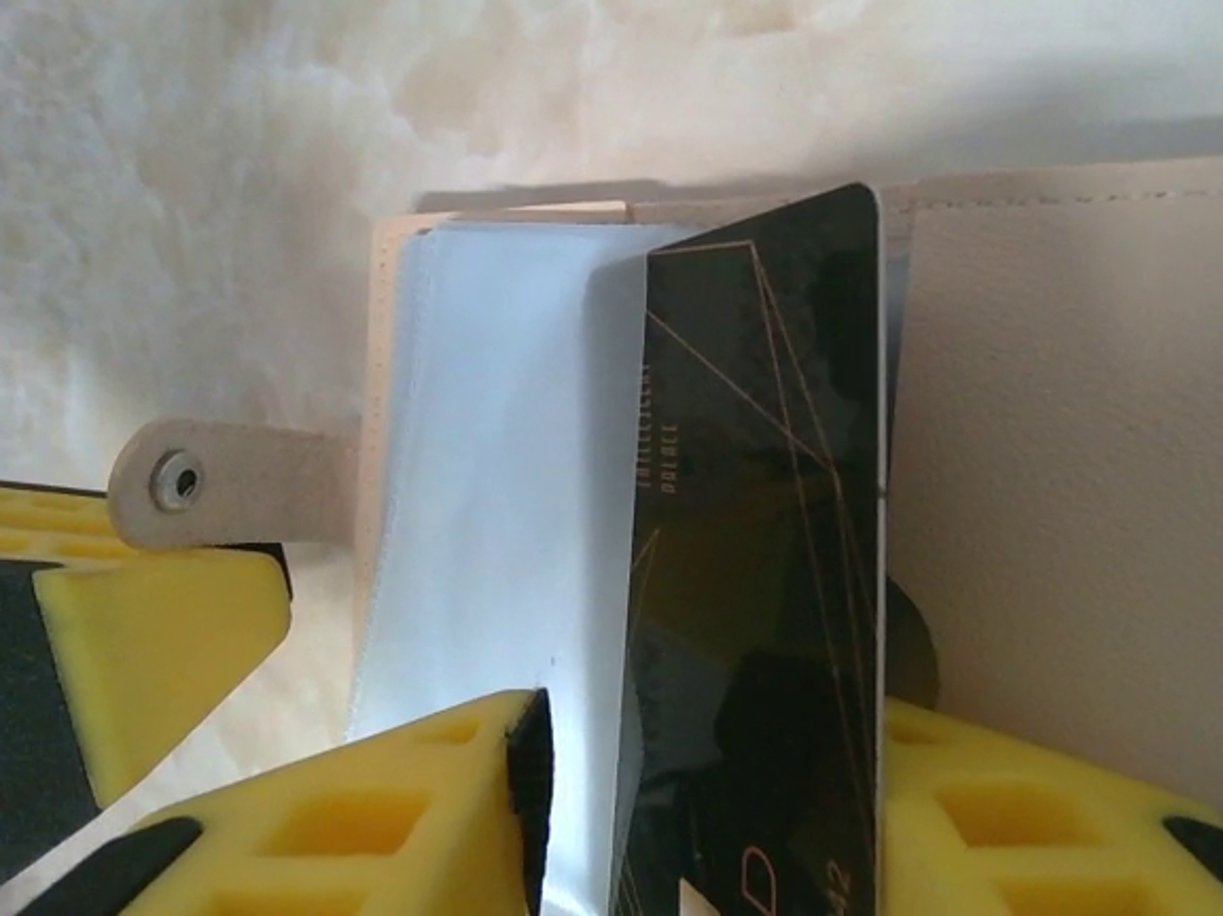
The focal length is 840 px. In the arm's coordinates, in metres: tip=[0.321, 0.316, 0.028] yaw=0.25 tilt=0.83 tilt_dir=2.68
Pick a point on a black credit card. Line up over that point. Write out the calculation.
Black credit card: pixel (764, 535)
Spot straight below the gripper: (684, 731)
Offset right in the picture ≈ 0.012 m
Offset up in the picture ≈ 0.023 m
Picture right, in the arm's axes = (cos(yaw), sin(yaw)) = (cos(0.25), sin(0.25)) = (0.969, 0.247)
Picture up, in the arm's axes = (-sin(yaw), cos(yaw)) = (-0.247, 0.969)
Move = offset right × picture right + offset up × picture up = 0.012 × (0.969, 0.247) + 0.023 × (-0.247, 0.969) = (0.006, 0.025) m
Goal = tip + move = (0.321, 0.316) + (0.006, 0.025) = (0.327, 0.341) m
Length of the move = √(0.006² + 0.025²) = 0.026 m
Already lined up (within 0.02 m)? 0.026 ≥ 0.02, so no
